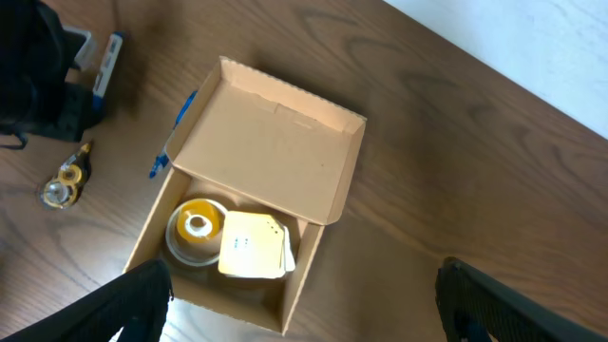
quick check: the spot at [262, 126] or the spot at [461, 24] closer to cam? the spot at [262, 126]
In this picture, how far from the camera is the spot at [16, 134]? approx. 0.331 meters
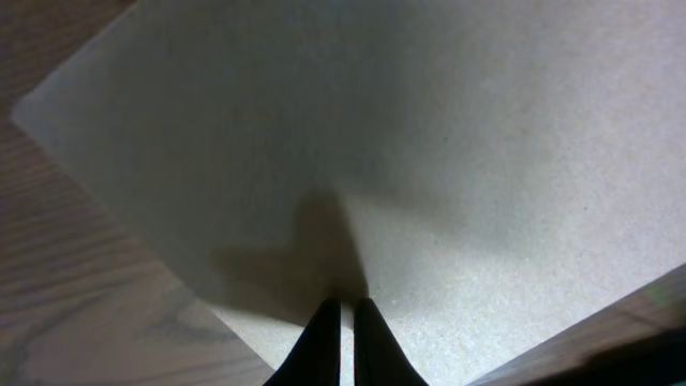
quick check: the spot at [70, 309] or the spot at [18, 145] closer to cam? the spot at [18, 145]
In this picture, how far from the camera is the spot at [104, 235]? approx. 0.191 meters
